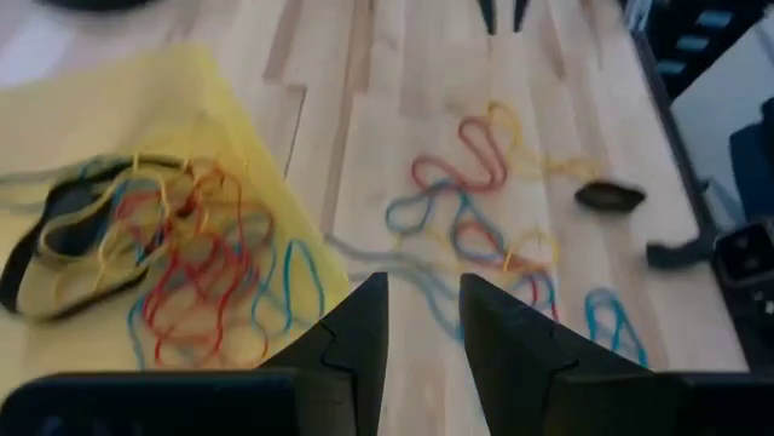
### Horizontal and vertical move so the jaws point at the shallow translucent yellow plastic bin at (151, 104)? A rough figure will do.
9 inches left and 1 inch up

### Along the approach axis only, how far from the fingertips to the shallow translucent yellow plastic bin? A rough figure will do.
Around 10 inches

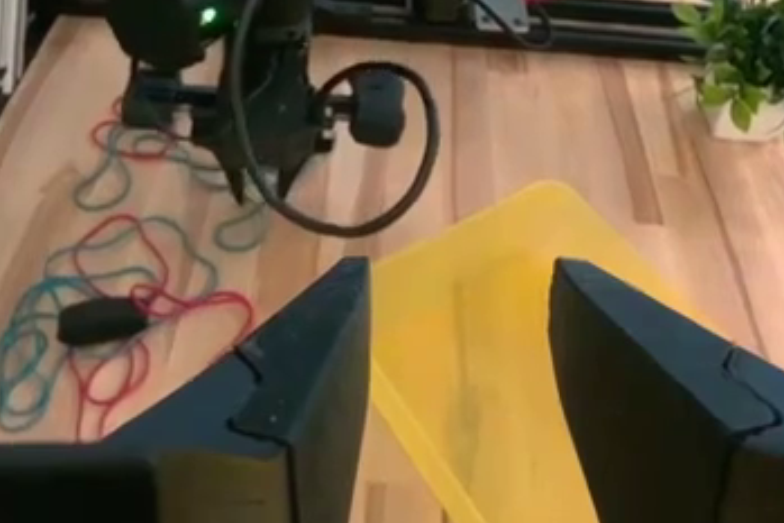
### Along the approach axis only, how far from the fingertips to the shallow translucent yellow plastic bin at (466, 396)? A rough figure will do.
Around 11 inches

